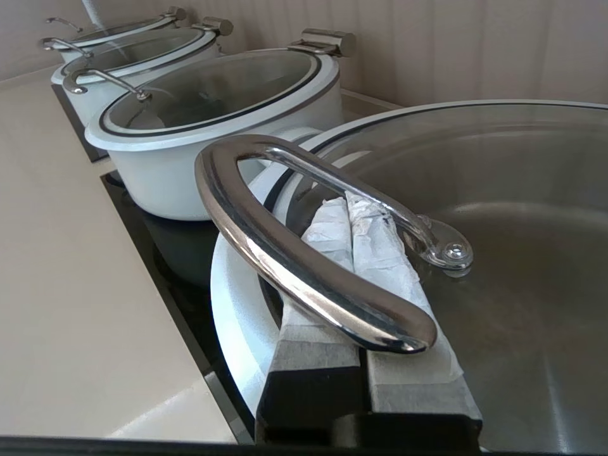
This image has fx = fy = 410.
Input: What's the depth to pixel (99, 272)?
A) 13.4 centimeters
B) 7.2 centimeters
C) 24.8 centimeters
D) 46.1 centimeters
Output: D) 46.1 centimeters
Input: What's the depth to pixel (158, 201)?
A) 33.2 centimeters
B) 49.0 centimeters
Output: B) 49.0 centimeters
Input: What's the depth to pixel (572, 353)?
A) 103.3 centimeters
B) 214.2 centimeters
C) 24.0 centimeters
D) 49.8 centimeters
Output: C) 24.0 centimeters
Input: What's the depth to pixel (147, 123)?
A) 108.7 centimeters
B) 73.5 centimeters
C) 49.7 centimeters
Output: C) 49.7 centimeters
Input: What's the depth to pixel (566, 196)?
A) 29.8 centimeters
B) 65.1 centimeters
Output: A) 29.8 centimeters
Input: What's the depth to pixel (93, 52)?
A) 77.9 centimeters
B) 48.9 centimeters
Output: A) 77.9 centimeters
